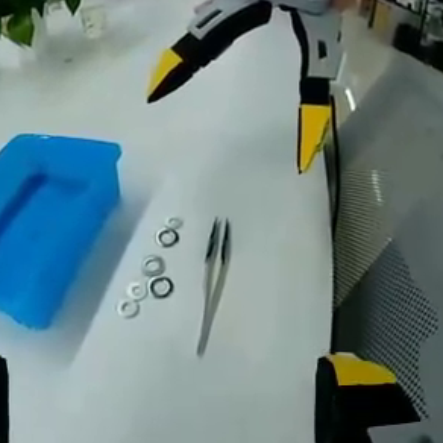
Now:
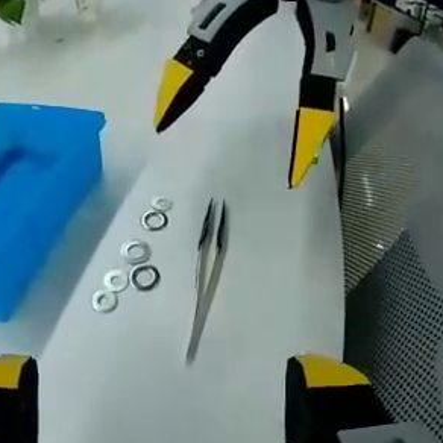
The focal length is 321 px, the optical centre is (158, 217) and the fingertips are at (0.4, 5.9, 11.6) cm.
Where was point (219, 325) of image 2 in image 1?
[226, 325]
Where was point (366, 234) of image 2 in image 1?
[355, 243]
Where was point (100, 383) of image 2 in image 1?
[127, 376]
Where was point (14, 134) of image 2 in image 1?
[37, 162]
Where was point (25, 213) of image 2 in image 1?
[60, 240]
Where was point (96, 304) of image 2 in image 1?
[120, 311]
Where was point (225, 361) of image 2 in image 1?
[229, 356]
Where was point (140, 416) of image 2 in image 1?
[160, 403]
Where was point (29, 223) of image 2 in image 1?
[63, 247]
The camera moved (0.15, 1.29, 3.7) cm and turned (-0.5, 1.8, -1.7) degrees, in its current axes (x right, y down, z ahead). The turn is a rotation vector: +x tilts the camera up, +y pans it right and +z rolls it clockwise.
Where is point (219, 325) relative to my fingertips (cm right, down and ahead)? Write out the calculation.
In image 1: (226, 325)
Lens distortion: small
Without the rotation = (226, 325) rotated by (0.5, -1.8, 1.7) degrees = (212, 323)
Shift in x = 212 - 219 = -7 px, too small to triangulate
Depth: about 17.5 cm
Right of the camera: about 3.5 cm
Down from the camera: about 6.2 cm
From the fingertips = (right, down, depth) - fingertips = (3.5, 6.2, 17.5) - (0.4, 5.9, 11.6) = (3.1, 0.3, 5.9) cm
Is that point where the fingertips would close? no
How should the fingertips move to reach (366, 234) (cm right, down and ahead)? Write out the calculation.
In image 1: (355, 243)
Lens distortion: large, but it has little effect on this depth
Without the rotation = (355, 243) rotated by (0.5, -1.8, 1.7) degrees = (340, 245)
Shift in x = 340 - 366 = -26 px
Pixels from centre = 340 - 158 = 182 px
Depth = (focal length * move right - pixels from centre * move ahead) / shift = (321 * 0.15 - 182 * 3.7) / (-26) = (48.15 - 673.4) / (-26) = -625.25 / (-26) = 24.0 cm
Right of the camera: about 18.3 cm
Down from the camera: about 1.5 cm
From the fingertips = (right, down, depth) - fingertips = (18.3, 1.5, 24.0) - (0.4, 5.9, 11.6) = (17.9, -4.4, 12.4) cm
Is that point where the fingertips would close? no
